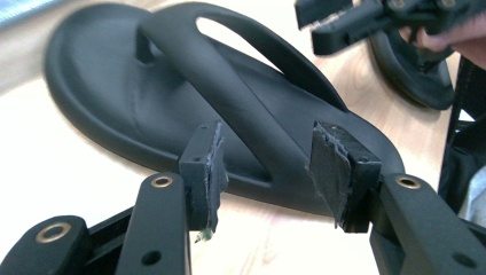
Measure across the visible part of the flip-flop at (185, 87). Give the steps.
Physical span ≈ 29.0 cm
Edge pixels: (48, 46), (397, 152)
Apparent span = √((397 − 48)² + (152 − 46)²) = 365 px
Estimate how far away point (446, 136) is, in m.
0.303
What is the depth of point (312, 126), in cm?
21.0
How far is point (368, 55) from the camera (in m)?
0.304
